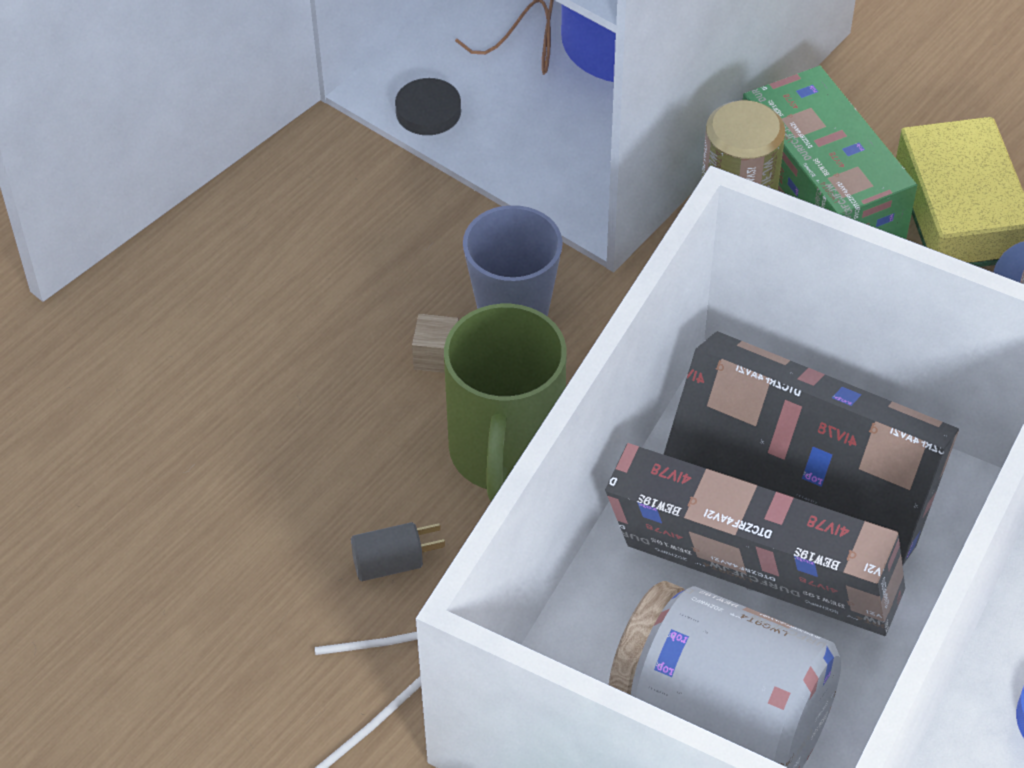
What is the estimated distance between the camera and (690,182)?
161.0 cm

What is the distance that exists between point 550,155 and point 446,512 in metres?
0.322

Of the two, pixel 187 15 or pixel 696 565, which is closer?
pixel 696 565

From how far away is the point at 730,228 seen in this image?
142.4 cm

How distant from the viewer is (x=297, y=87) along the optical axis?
1.648 metres

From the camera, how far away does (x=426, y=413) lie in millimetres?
1503

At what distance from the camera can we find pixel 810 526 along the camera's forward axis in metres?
1.312

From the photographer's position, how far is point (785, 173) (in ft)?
5.140

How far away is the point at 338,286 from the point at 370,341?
0.183 feet

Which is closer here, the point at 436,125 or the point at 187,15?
the point at 187,15

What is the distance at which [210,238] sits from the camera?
62.99 inches

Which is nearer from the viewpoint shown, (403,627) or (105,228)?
(403,627)

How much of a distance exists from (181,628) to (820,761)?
41.0cm

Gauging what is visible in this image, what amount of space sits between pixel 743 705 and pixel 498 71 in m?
0.631

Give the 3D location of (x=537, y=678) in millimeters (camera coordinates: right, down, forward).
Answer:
(14, 159, 1189)

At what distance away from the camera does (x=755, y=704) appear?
124.0 centimetres

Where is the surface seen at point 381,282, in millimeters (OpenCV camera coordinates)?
(-93, -73, 1574)
